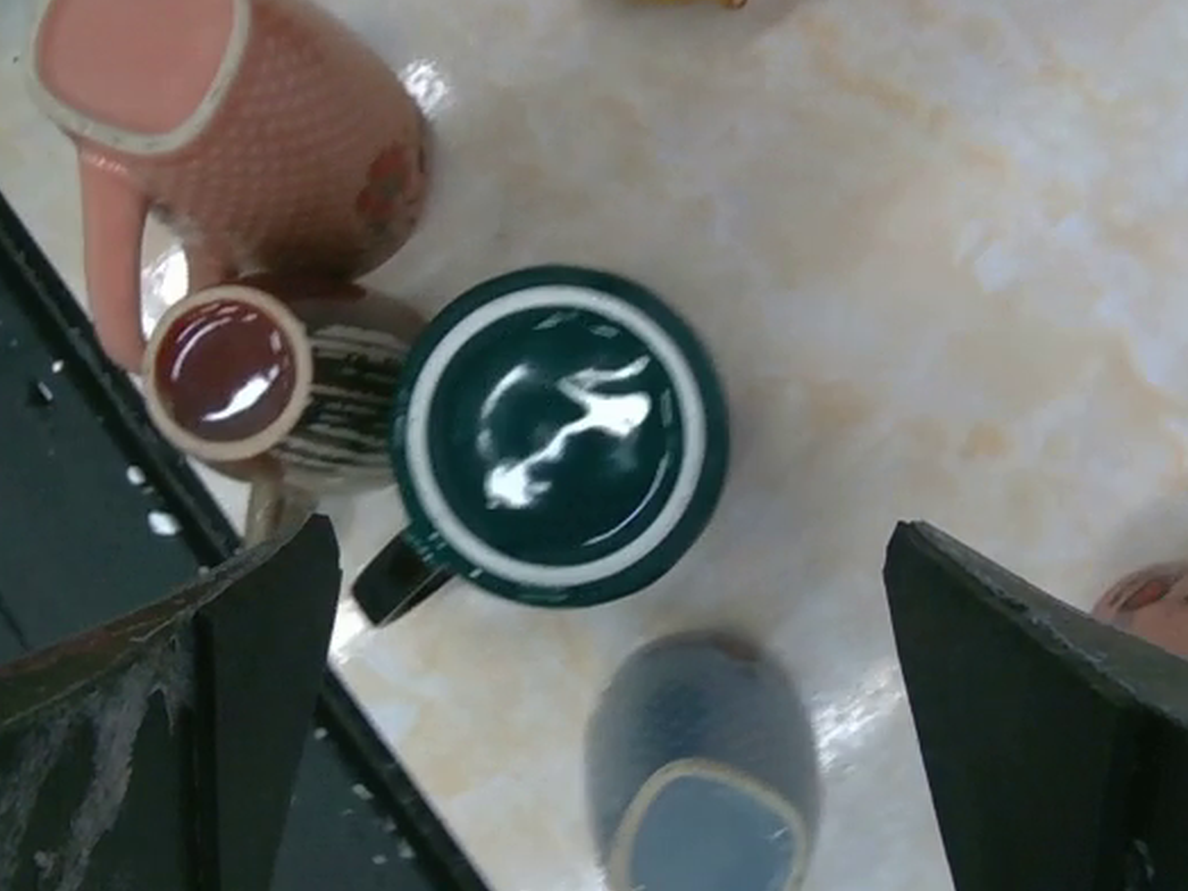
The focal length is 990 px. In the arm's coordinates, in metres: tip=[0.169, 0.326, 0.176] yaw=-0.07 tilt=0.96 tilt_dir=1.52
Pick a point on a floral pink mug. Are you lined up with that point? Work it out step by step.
Floral pink mug: at (239, 121)
Where the gripper would land if lowered vertically: (630, 527)
Offset right in the image ~ -0.089 m
Offset up in the image ~ 0.091 m
Image right, in the arm's axes = (cos(yaw), sin(yaw)) = (cos(-0.07), sin(-0.07)) = (0.998, -0.070)
Image up, in the arm's axes = (-sin(yaw), cos(yaw)) = (0.070, 0.998)
Move = offset right * image right + offset up * image up = -0.089 * (0.998, -0.070) + 0.091 * (0.070, 0.998) = (-0.082, 0.097) m
New position = tip + move = (0.169, 0.326) + (-0.082, 0.097) = (0.087, 0.423) m
Distance to move = sqrt((-0.082)**2 + 0.097**2) = 0.127 m
Lined up (within 0.02 m)? 0.127 >= 0.02, so no
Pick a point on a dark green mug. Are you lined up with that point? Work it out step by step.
Dark green mug: at (562, 444)
Where the gripper would land if lowered vertically: (630, 527)
Offset right in the image ~ -0.015 m
Offset up in the image ~ 0.018 m
Image right, in the arm's axes = (cos(yaw), sin(yaw)) = (cos(-0.07), sin(-0.07)) = (0.998, -0.070)
Image up, in the arm's axes = (-sin(yaw), cos(yaw)) = (0.070, 0.998)
Move = offset right * image right + offset up * image up = -0.015 * (0.998, -0.070) + 0.018 * (0.070, 0.998) = (-0.014, 0.019) m
New position = tip + move = (0.169, 0.326) + (-0.014, 0.019) = (0.155, 0.345) m
Distance to move = sqrt((-0.014)**2 + 0.019**2) = 0.024 m
Lined up (within 0.02 m)? 0.024 >= 0.02, so no
